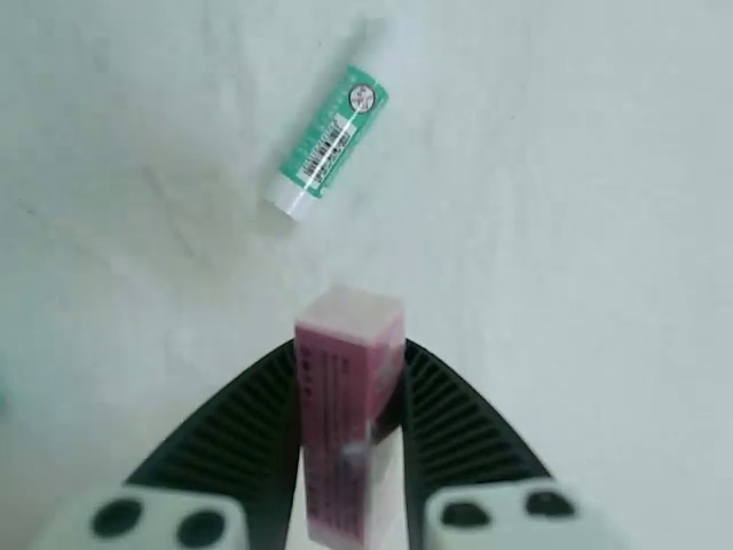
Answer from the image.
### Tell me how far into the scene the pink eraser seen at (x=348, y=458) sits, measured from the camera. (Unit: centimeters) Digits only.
11.5

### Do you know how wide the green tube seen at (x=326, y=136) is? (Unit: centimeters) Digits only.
2.0

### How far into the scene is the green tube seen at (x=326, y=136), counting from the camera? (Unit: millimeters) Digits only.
203

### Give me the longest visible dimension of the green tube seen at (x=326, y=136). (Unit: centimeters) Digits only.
7.9

